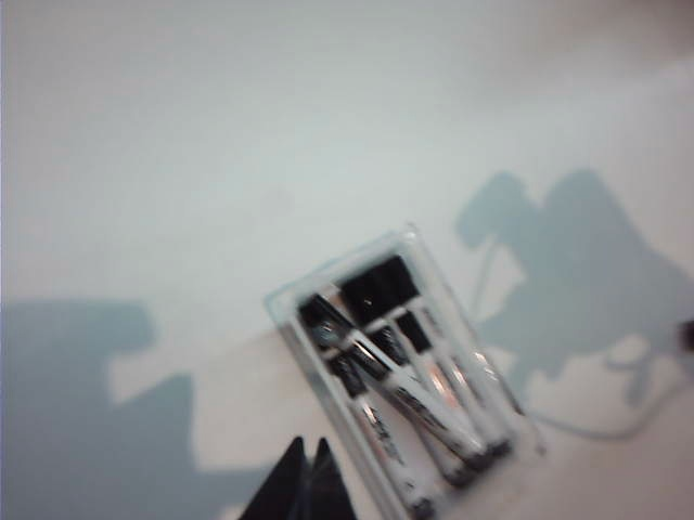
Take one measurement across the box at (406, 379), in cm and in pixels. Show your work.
Actual span ≈ 15.8 cm
Opposite edges: (339, 258), (465, 483)
Span in pixels = √((465 - 339)² + (483 - 258)²) = 258 px
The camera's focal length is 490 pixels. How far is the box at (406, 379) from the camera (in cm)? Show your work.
Depth = focal length × actual span / span in pixels = 490 × 15.8 / 258 = 30.0 cm
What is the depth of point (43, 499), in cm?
24.1
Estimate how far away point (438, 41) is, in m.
0.409
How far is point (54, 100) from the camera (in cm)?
29.8
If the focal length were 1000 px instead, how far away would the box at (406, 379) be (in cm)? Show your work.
Depth = focal length × actual span / span in pixels = 1000 × 15.8 / 258 = 61.2 cm
